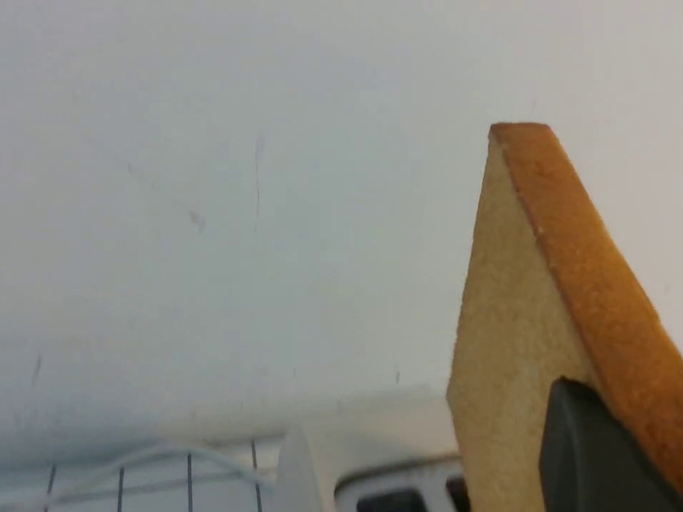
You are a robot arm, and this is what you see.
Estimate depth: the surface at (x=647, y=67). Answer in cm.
~45.6 centimeters
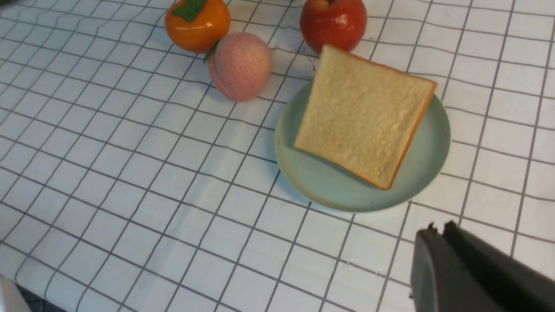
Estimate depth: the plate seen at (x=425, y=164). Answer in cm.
~40.6 centimeters
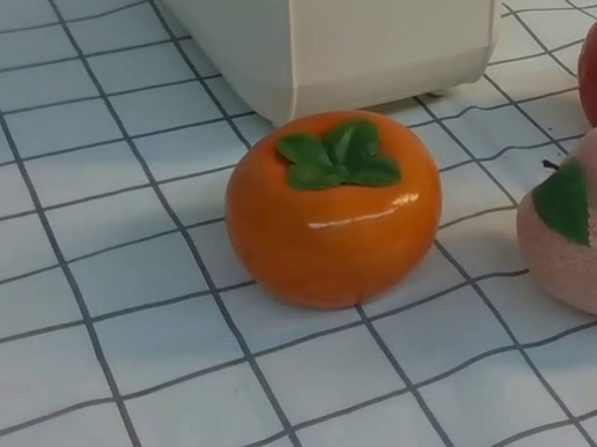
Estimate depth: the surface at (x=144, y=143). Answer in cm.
~51.6 centimeters
